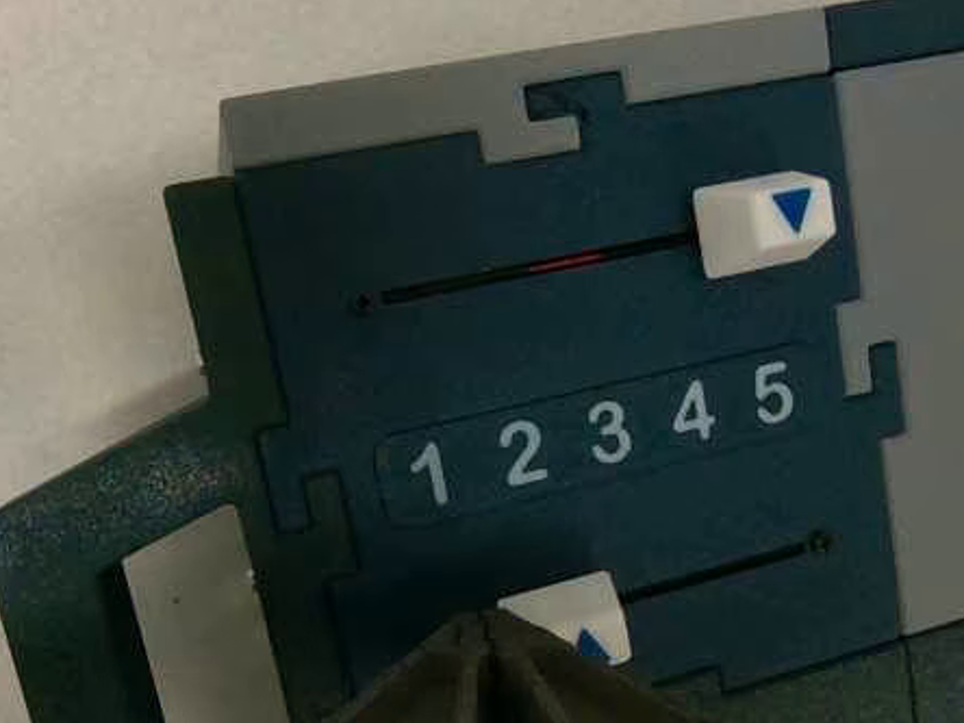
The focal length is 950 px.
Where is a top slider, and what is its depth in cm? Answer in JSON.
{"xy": [760, 222], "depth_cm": 13.7}
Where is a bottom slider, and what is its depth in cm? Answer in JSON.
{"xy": [567, 606], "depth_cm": 14.7}
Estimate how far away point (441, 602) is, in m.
0.15
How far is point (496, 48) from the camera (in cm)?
22.5
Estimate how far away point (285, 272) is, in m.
0.14
